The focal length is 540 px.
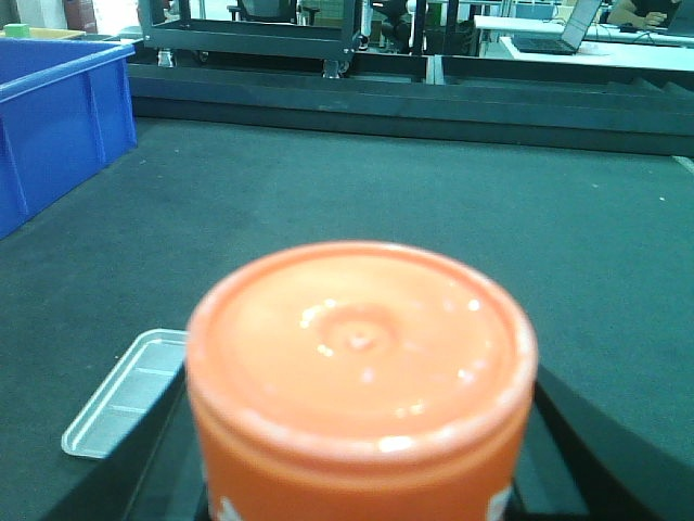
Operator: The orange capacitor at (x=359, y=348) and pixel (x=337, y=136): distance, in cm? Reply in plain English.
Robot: Approximately 100.4 centimetres.
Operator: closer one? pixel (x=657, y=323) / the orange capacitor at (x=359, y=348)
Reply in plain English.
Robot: The nearer one is the orange capacitor at (x=359, y=348).
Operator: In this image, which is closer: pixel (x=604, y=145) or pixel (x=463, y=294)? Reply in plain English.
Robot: Pixel (x=463, y=294), it seems.
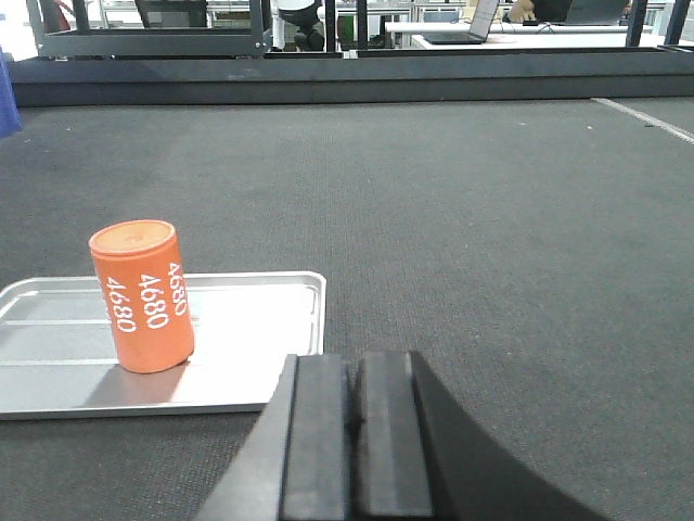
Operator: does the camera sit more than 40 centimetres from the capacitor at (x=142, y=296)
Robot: Nope.
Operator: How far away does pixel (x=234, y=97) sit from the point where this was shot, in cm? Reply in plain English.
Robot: 100.1 centimetres, roughly.
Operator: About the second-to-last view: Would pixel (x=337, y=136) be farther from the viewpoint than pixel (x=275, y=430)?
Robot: Yep.
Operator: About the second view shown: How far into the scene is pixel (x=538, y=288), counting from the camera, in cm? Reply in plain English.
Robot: About 40.7 centimetres from the camera.
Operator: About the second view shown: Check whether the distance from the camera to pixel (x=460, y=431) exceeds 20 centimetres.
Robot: Nope.
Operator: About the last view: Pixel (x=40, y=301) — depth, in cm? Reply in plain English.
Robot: Roughly 39.6 centimetres from the viewpoint.
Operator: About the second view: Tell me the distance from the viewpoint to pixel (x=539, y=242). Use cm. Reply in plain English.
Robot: Roughly 47.5 centimetres from the viewpoint.
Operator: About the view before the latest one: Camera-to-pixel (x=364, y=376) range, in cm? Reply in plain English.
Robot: The camera is 7.5 centimetres from pixel (x=364, y=376).
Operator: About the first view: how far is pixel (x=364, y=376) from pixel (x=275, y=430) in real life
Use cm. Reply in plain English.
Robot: That's roughly 1.4 centimetres.
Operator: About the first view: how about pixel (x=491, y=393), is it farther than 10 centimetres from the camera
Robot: Nope.
